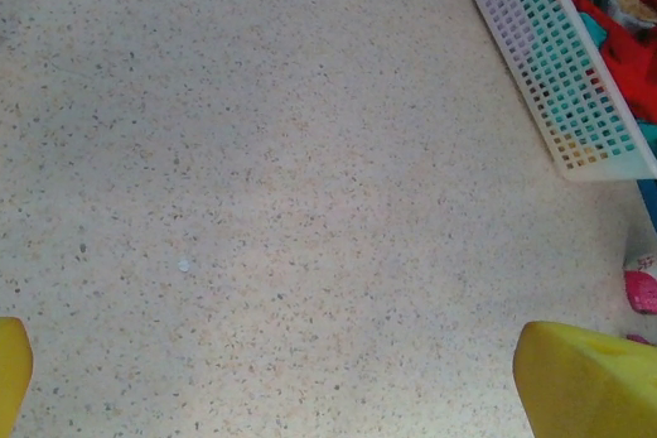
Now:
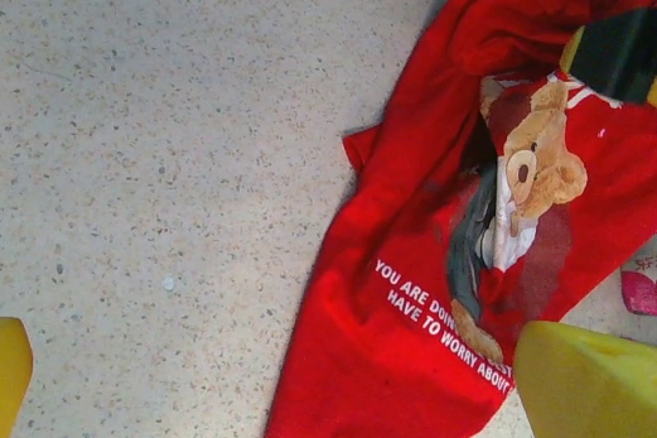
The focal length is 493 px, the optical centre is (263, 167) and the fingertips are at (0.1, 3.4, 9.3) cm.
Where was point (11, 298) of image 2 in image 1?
[39, 273]
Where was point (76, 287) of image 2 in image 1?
[98, 265]
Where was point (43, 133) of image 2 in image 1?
[68, 125]
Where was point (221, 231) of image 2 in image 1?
[232, 219]
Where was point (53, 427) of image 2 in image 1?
[77, 395]
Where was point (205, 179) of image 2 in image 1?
[216, 170]
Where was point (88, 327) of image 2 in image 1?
[109, 303]
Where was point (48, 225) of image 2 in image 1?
[72, 207]
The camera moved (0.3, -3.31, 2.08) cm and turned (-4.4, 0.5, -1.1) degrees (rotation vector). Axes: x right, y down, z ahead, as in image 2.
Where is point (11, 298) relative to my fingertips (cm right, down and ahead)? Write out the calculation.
Same point in image 1: (39, 273)
Lens distortion: small
Without the rotation = (39, 273) rotated by (4.4, -0.5, 1.1) degrees = (35, 230)
Shift in y = 230 − 298 = -68 px
Pixels from centre = 230 − 167 = 63 px
Depth = (focal length × move down − pixels from centre × move ahead) / shift = (493 × (-3.31) − 63 × 2.08) / (-68) = (-1631.83 − 131.04) / (-68) = -1762.87 / (-68) = 25.9 cm
Right of the camera ≈ -13.4 cm
Down from the camera ≈ 7.0 cm
Offset = (right, down, depth) − fingertips = (-13.4, 7.0, 25.9) − (0.1, 3.4, 9.3) = (-13.5, 3.6, 16.6) cm
Is that point where the fingertips would close? no
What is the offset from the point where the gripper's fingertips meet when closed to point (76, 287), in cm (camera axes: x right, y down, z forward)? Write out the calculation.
Same point in image 1: (98, 265)
Lens distortion: small
Without the rotation = (98, 265) rotated by (4.4, -0.5, 1.1) degrees = (94, 223)
Shift in y = 223 − 287 = -64 px
Pixels from centre = 223 − 167 = 56 px
Depth = (focal length × move down − pixels from centre × move ahead) / shift = (493 × (-3.31) − 56 × 2.08) / (-64) = (-1631.83 − 116.48) / (-64) = -1748.31 / (-64) = 27.3 cm
Right of the camera ≈ -10.5 cm
Down from the camera ≈ 6.7 cm
Offset = (right, down, depth) − fingertips = (-10.5, 6.7, 27.3) − (0.1, 3.4, 9.3) = (-10.6, 3.3, 18.0) cm
Is that point where the fingertips would close? no
